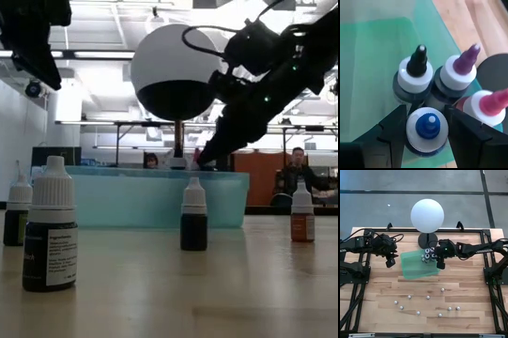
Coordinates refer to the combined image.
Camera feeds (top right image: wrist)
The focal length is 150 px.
Query: open gripper how much for the blue-capped food coloring bottle at (427, 127)?
Result: ~2.4 centimeters
